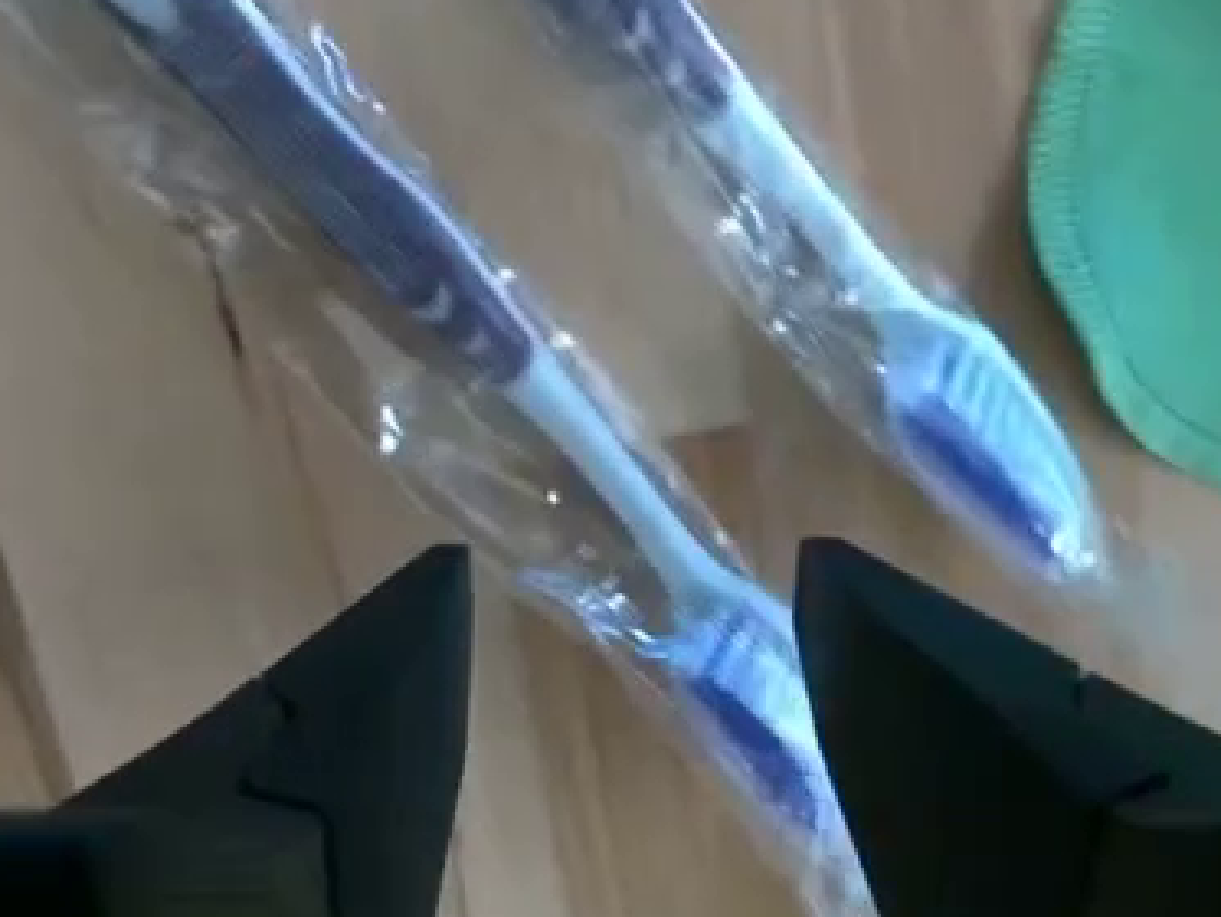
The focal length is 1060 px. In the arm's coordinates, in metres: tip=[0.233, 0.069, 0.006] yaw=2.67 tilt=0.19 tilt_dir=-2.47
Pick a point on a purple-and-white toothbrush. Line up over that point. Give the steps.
Purple-and-white toothbrush: pixel (964, 414)
Going straight down, the gripper lands at: (643, 553)
Gap right in the picture ≈ 0.033 m
Gap up in the picture ≈ 0.016 m
Picture right, in the arm's axes = (cos(yaw), sin(yaw)) = (cos(2.67), sin(2.67)) = (-0.891, 0.454)
Picture up, in the arm's axes = (-sin(yaw), cos(yaw)) = (-0.454, -0.891)
Move = gap right × picture right + gap up × picture up = 0.033 × (-0.891, 0.454) + 0.016 × (-0.454, -0.891) = (-0.037, 0.001) m
Target = tip + move = (0.233, 0.069) + (-0.037, 0.001) = (0.196, 0.070) m
Length of the move = √((-0.037)² + 0.001²) = 0.037 m
Lined up already (within 0.02 m)? 0.037 ≥ 0.02, so no
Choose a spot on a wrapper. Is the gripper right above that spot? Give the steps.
Wrapper: pixel (227, 112)
Going straight down, the gripper lands at: (643, 553)
Gap right in the picture ≈ -0.042 m
Gap up in the picture ≈ 0.046 m
Picture right, in the arm's axes = (cos(yaw), sin(yaw)) = (cos(2.67), sin(2.67)) = (-0.891, 0.454)
Picture up, in the arm's axes = (-sin(yaw), cos(yaw)) = (-0.454, -0.891)
Move = gap right × picture right + gap up × picture up = -0.042 × (-0.891, 0.454) + 0.046 × (-0.454, -0.891) = (0.017, -0.060) m
Target = tip + move = (0.233, 0.069) + (0.017, -0.060) = (0.250, 0.009) m
Length of the move = √(0.017² + (-0.060)²) = 0.062 m
Lined up (within 0.02 m)? 0.062 ≥ 0.02, so no
